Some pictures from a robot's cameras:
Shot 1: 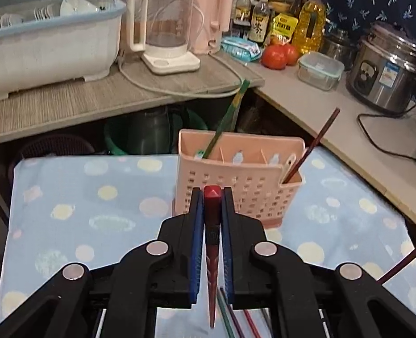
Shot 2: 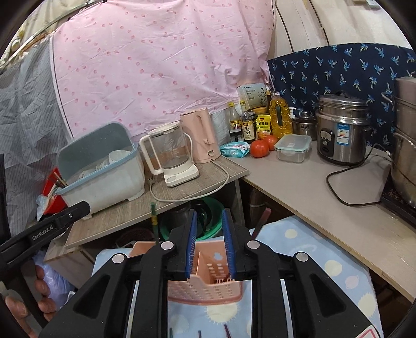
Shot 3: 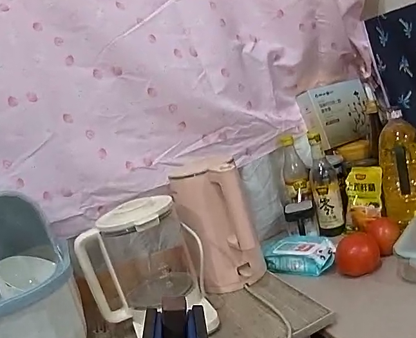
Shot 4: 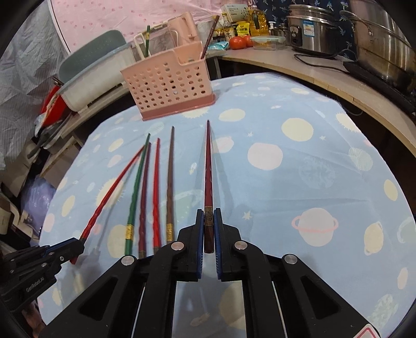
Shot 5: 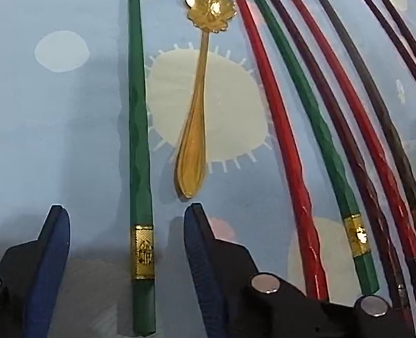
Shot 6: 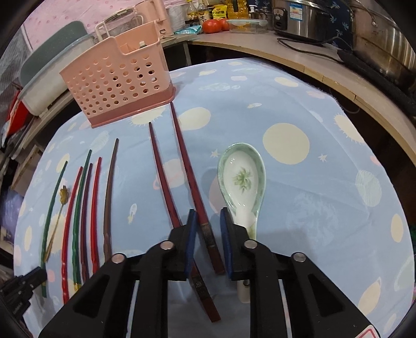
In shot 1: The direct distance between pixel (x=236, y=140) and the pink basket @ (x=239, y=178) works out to 6.6 cm.
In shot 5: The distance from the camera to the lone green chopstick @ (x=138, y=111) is 15.3 cm.
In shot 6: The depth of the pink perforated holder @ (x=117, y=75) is 18.4 cm.
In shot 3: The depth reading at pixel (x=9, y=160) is 74.9 cm.
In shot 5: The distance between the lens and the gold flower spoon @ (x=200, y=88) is 17.0 cm.
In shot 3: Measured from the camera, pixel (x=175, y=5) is 87.1 cm away.
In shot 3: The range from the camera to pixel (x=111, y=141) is 83.2 cm.
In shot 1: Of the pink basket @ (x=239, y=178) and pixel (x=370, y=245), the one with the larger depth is pixel (x=370, y=245).
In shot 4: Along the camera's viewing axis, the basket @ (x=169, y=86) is 29.6 cm out.
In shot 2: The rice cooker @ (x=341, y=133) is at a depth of 41.9 cm.
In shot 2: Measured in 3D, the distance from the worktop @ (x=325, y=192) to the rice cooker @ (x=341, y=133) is 23.4 cm.
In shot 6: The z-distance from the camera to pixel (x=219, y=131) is 18.0 cm.
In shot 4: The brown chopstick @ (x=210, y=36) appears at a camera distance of 24.5 cm.
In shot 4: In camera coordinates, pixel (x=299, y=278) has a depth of 4.8 cm.
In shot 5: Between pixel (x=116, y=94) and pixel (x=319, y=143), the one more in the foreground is pixel (x=116, y=94).
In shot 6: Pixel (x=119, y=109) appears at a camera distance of 23.3 cm.
